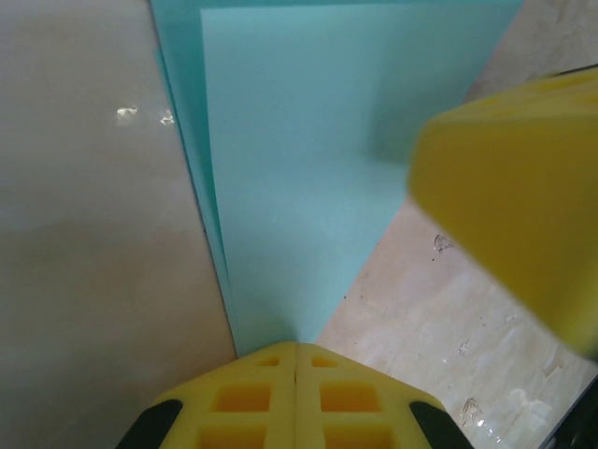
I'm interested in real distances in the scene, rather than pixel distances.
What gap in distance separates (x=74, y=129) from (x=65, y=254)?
0.067ft

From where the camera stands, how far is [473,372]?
16.3 cm

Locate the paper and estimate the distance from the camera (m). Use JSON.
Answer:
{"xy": [307, 168], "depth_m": 0.085}

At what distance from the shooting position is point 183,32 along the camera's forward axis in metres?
0.062

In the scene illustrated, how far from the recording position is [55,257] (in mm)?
59

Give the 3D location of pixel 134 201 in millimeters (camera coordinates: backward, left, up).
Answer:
(-64, 28, 5)

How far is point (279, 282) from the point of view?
0.087 m

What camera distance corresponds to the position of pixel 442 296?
0.132 meters

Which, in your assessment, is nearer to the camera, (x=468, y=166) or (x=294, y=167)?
(x=468, y=166)

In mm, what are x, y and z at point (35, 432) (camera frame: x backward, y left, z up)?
(-64, 45, -36)

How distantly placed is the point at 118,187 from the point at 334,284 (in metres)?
0.059

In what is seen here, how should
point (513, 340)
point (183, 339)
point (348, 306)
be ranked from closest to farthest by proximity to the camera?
point (183, 339)
point (348, 306)
point (513, 340)

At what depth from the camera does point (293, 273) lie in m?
0.089

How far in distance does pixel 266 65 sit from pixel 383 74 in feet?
0.111

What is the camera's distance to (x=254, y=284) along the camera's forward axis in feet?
0.273

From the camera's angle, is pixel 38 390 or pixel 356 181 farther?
pixel 356 181

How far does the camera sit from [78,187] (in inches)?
2.32

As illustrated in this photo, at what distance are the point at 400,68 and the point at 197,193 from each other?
0.062m
